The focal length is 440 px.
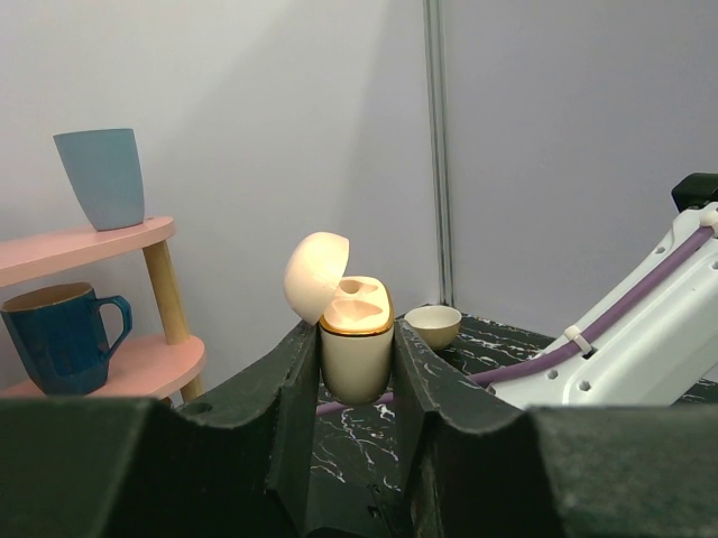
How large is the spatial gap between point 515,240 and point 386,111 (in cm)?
39.8

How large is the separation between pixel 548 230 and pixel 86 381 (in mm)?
835

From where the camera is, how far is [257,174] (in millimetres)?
768

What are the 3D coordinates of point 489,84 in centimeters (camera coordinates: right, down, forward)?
(27.1, -39.6, 91.2)

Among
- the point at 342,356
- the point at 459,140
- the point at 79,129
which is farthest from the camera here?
the point at 459,140

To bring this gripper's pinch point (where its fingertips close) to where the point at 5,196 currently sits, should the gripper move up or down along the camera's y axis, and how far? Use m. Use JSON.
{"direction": "up", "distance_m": 0.117}

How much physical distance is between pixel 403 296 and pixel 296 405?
1.00m

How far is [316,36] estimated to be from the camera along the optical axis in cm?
79.6

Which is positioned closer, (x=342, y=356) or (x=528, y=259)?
(x=342, y=356)

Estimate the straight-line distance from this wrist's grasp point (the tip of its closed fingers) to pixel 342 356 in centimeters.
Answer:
2.4

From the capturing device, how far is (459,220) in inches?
42.20

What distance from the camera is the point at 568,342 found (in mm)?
241

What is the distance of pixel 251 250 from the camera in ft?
2.59

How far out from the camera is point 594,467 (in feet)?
0.10

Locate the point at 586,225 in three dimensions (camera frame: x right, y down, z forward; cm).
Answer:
(43.5, -9.1, 83.9)

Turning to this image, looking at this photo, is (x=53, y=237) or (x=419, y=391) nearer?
(x=419, y=391)

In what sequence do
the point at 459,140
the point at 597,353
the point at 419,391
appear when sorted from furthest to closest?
the point at 459,140, the point at 597,353, the point at 419,391

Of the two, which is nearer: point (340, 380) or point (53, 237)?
point (340, 380)

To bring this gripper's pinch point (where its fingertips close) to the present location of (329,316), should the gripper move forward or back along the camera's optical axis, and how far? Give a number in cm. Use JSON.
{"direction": "back", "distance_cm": 2.3}

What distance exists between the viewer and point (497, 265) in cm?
102.1

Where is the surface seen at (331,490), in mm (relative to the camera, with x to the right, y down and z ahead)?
(-16, 117, 233)

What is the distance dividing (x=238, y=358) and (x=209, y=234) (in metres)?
0.24

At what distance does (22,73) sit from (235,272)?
396 mm

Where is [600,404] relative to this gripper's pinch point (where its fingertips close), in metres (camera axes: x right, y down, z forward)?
(0.123, 0.047, 0.069)

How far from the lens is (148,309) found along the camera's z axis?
2.282ft

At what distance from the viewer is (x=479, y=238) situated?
104.0 centimetres

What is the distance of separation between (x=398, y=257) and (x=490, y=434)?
100.1 centimetres
